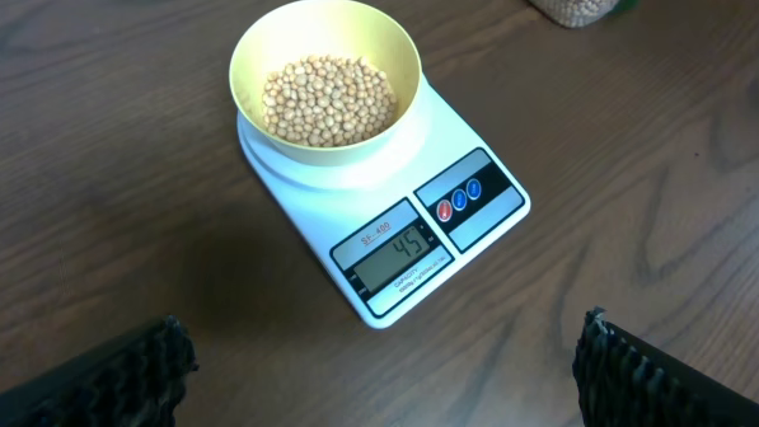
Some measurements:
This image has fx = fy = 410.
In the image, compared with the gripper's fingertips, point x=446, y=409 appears lower.
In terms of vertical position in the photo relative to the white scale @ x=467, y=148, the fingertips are further down.
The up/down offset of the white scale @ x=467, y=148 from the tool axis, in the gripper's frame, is 31 mm down.
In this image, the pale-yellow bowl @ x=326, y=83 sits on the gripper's left.
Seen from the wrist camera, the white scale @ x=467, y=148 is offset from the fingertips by 60 mm to the right.
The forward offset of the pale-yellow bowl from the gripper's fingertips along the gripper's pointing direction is 228 mm.
